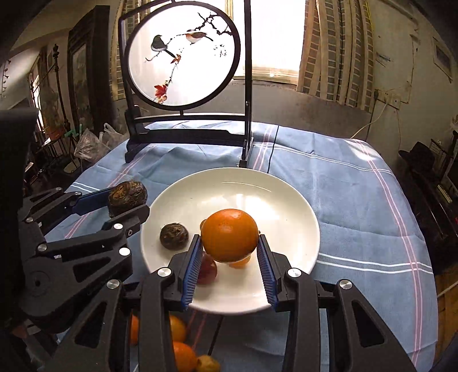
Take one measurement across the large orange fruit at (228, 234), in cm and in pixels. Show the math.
Actual size ≈ 3.7 cm
Edges: (219, 262), (237, 209)
Size in pixels = √((237 - 219)² + (262 - 209)²) = 56 px
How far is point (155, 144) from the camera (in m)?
0.511
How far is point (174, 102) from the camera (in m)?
0.384
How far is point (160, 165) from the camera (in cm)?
40.9
